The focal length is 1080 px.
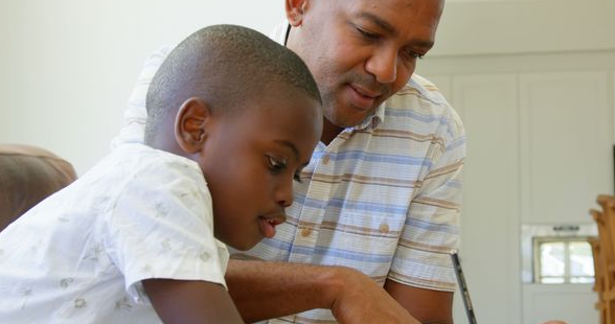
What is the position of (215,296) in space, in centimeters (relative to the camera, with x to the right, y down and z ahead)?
(-7, 11, 88)

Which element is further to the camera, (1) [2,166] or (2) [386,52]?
(1) [2,166]

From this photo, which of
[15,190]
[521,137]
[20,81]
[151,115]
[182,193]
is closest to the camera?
[182,193]

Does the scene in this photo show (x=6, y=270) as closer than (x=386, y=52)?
Yes

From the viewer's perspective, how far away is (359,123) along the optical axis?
1.52m

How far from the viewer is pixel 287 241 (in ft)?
5.00

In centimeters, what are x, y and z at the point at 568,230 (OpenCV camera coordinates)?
(177, 47, 724)

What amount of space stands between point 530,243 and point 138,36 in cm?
498

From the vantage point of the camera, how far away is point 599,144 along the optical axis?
7.23 metres

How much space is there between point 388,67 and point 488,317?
6.12m

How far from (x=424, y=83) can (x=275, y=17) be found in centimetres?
106

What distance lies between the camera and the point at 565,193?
23.7 ft

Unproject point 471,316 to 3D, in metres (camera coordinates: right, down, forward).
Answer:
(0.21, 0.20, 1.40)

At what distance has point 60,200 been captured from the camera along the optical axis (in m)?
1.05

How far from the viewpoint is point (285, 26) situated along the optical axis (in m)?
1.61

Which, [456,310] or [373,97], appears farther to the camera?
[456,310]

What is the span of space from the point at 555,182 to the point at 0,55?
5074 mm

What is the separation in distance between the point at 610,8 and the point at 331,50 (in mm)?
6298

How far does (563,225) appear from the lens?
7234 mm

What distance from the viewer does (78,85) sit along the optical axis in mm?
2820

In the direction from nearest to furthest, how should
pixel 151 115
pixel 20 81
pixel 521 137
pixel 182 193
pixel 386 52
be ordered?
pixel 182 193, pixel 151 115, pixel 386 52, pixel 20 81, pixel 521 137

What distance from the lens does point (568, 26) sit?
7386 mm

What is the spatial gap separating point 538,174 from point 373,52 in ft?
20.0
